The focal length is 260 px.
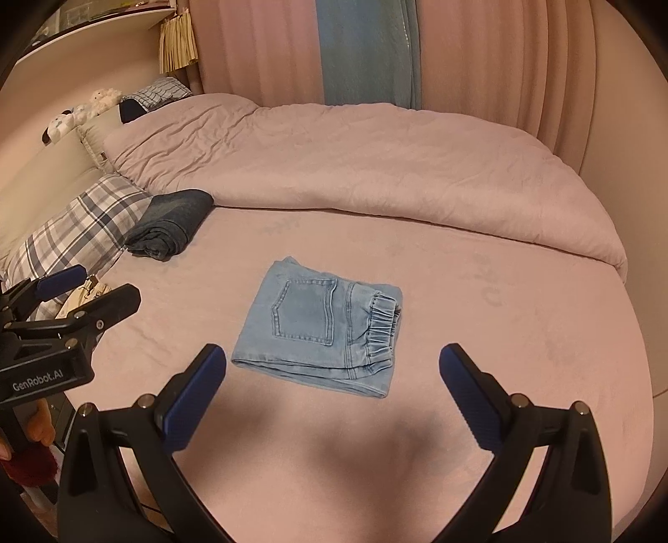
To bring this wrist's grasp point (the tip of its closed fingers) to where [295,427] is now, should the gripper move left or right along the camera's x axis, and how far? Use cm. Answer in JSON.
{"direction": "left", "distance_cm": 5.0}

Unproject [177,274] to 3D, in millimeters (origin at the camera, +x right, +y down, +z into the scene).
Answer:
(-342, 3, 487)

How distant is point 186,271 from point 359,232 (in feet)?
1.25

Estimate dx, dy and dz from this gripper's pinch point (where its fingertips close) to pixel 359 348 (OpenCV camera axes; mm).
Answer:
(33, 64, 203)

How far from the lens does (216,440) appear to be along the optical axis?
0.26m

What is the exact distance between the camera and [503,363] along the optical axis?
0.30 metres

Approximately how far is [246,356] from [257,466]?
159mm

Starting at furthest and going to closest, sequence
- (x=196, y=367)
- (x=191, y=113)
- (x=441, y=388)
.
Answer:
1. (x=191, y=113)
2. (x=441, y=388)
3. (x=196, y=367)

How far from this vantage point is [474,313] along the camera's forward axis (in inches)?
14.46

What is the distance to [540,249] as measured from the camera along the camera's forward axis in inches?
17.00

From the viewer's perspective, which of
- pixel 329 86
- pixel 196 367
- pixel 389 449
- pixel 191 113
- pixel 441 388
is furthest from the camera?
pixel 329 86

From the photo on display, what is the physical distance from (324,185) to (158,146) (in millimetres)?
700

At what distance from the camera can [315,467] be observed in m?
0.24

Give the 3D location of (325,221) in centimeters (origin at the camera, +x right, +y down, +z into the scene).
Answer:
(-2.0, -11.3, 55.4)

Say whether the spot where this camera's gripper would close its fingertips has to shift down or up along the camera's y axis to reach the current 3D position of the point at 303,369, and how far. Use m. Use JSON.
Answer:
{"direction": "down", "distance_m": 0.092}

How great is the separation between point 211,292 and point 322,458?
34.8cm

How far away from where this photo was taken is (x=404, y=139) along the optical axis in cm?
68.8

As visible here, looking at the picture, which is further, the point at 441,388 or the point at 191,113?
the point at 191,113

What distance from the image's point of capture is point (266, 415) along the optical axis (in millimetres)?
291

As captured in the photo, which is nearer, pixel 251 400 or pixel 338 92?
pixel 251 400

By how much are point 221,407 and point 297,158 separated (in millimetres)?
609

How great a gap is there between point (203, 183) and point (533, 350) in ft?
2.78

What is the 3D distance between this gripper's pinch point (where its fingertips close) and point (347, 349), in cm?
21.6

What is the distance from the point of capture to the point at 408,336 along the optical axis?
0.36 meters

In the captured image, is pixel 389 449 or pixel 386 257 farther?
pixel 386 257

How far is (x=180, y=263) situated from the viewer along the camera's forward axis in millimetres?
509

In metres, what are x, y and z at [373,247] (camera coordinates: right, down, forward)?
(0.076, -0.048, 0.487)
